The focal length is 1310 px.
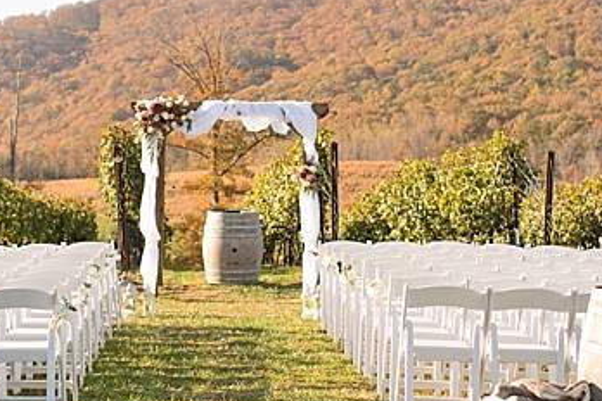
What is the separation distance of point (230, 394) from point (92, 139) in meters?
41.3

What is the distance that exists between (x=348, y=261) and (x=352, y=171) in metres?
29.5

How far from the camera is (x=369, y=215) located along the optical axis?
20096 millimetres

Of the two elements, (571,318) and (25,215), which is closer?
(571,318)

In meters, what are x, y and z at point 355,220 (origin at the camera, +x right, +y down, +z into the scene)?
(0.83, 0.30, 20.18)

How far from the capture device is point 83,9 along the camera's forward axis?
62.4 meters

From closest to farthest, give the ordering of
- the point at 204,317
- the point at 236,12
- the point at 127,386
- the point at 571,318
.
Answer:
the point at 571,318 < the point at 127,386 < the point at 204,317 < the point at 236,12

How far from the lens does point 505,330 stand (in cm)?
890

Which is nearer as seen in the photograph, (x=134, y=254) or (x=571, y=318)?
(x=571, y=318)

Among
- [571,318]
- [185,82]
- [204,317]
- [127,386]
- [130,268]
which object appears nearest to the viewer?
[571,318]

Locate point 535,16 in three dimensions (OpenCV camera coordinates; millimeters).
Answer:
(9096, -7173, 51360)

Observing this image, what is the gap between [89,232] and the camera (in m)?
21.7

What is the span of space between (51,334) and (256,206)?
13816 millimetres

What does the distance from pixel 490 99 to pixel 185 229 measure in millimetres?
24682

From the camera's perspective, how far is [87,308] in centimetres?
932

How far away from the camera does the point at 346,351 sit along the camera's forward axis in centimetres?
1021

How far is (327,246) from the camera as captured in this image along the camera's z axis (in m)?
12.9

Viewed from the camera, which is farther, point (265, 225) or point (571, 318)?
point (265, 225)

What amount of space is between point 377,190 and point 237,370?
35.3 ft

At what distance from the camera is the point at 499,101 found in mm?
44822

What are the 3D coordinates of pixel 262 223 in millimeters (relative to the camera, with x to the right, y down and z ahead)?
(-577, 342, 19382)

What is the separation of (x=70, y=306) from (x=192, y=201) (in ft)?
102

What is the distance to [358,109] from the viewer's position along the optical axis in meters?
46.8
